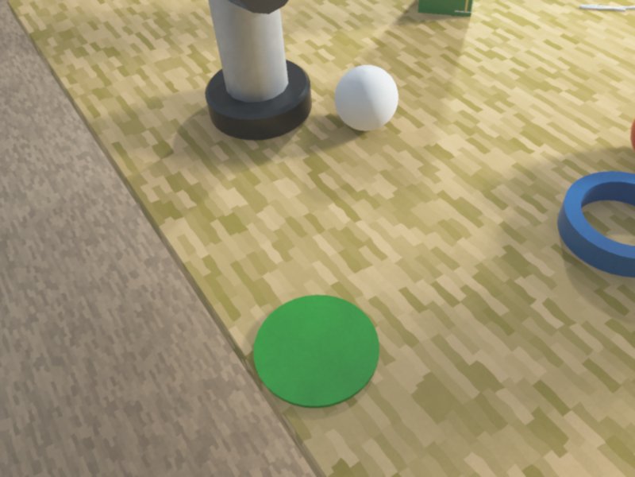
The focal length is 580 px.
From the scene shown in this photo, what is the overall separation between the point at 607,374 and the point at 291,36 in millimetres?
554

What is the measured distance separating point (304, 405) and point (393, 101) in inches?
12.70

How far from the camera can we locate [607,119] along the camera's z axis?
0.614 metres

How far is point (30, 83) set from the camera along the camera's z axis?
201.1 centimetres

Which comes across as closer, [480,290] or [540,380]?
[540,380]

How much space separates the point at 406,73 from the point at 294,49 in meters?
0.151

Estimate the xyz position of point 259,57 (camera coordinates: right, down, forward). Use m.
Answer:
(-0.058, -0.180, 0.575)

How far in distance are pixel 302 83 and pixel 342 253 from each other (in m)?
0.217

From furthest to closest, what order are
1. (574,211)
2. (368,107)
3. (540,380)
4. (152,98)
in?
(152,98), (368,107), (574,211), (540,380)

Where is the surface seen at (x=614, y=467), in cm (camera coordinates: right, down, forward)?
(19.6, 15.1, 38.2)

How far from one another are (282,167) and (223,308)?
178 mm

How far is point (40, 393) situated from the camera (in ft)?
4.029

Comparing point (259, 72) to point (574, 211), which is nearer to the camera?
point (574, 211)

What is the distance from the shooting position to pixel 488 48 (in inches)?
28.20

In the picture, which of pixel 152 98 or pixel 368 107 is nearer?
pixel 368 107

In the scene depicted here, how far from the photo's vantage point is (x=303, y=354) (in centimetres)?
44.6

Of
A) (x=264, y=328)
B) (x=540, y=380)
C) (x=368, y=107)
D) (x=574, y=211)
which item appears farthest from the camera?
(x=368, y=107)

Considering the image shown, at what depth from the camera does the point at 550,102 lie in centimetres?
63.8

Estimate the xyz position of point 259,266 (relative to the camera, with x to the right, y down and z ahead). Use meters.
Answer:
(-0.052, 0.025, 0.511)

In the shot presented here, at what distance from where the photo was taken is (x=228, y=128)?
61.9cm

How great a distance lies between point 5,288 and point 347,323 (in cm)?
124.3

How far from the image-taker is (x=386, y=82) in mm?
582

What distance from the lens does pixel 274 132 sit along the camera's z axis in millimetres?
616
